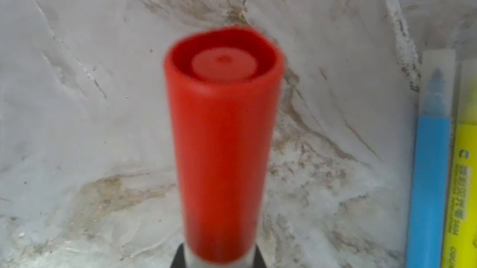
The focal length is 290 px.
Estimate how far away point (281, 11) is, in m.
0.174
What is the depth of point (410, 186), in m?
0.168
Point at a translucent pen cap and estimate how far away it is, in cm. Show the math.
Location: (439, 59)
Edges: (435, 116), (439, 49)
Apparent span = sqrt((439 - 435)**2 + (116 - 49)**2) = 67 px
Physical span ~ 3.6 cm
Depth = focal length * physical span / apparent span = 290 * 3.6 / 67 = 15.6 cm
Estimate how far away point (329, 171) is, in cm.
16.9
